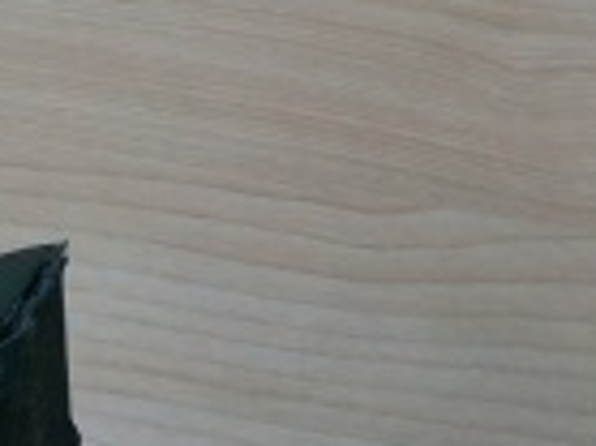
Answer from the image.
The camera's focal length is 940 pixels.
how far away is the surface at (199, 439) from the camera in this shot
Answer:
The camera sees the surface at (199, 439) at a depth of 17.5cm.
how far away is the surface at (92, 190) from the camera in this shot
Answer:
The camera sees the surface at (92, 190) at a depth of 21.4cm.
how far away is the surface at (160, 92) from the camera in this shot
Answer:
The camera sees the surface at (160, 92) at a depth of 23.3cm.
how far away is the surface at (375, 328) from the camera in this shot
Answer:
The camera sees the surface at (375, 328) at a depth of 18.9cm.
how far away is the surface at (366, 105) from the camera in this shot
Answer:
The camera sees the surface at (366, 105) at a depth of 22.7cm.
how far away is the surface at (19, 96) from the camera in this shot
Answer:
The camera sees the surface at (19, 96) at a depth of 23.5cm.
